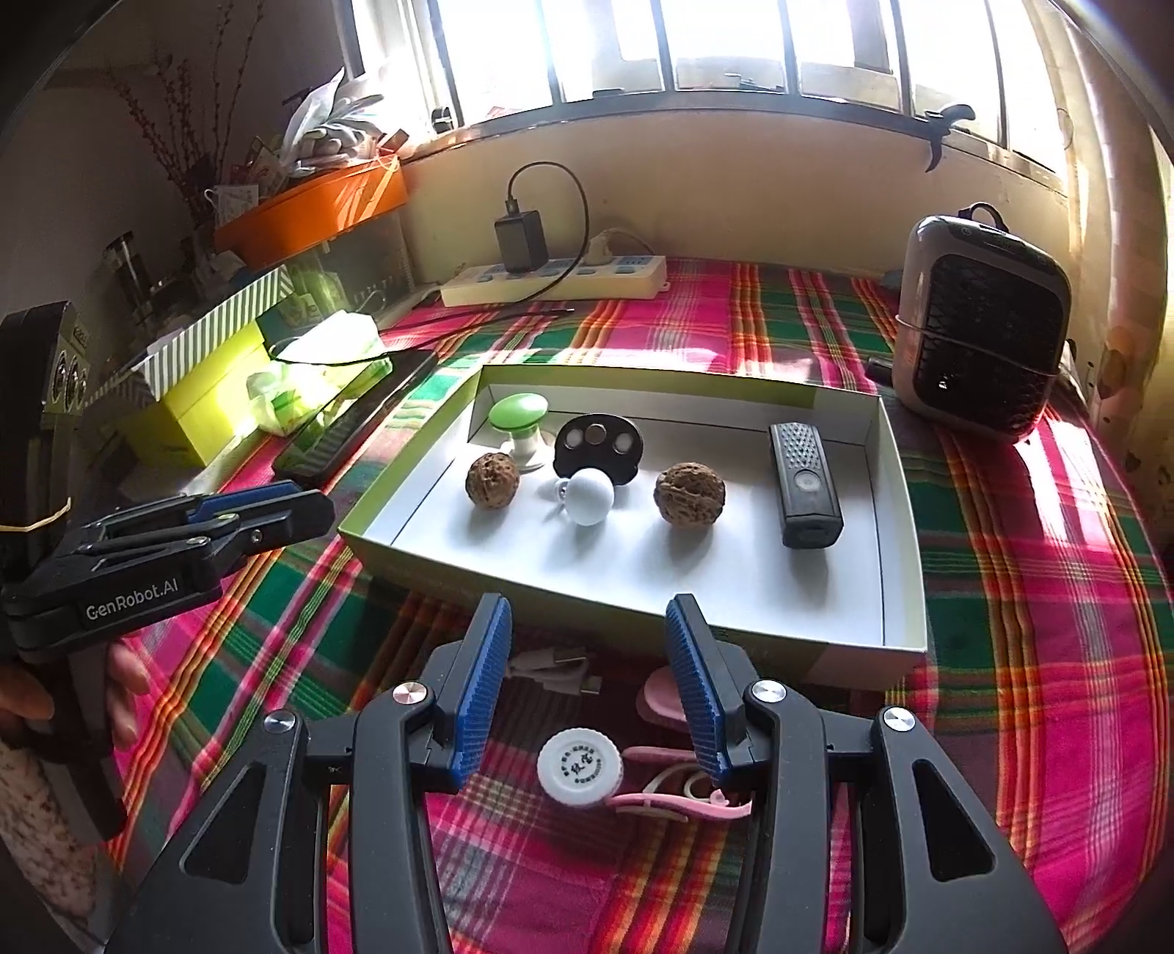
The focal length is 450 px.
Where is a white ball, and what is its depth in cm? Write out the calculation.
Pixel: (588, 494)
Opposite edges: (569, 516), (607, 477)
Apparent span = √((607 − 569)² + (516 − 477)²) = 54 px
Real span ≈ 2.5 cm
Distance from the camera = focal length × real span / apparent span = 450 × 2.5 / 54 = 20.8 cm
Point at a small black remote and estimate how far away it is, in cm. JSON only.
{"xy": [813, 521], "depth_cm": 16.8}
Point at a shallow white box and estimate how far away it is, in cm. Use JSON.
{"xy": [837, 614], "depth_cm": 15.7}
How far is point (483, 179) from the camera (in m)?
0.477
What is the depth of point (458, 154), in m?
0.457
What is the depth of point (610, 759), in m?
0.122
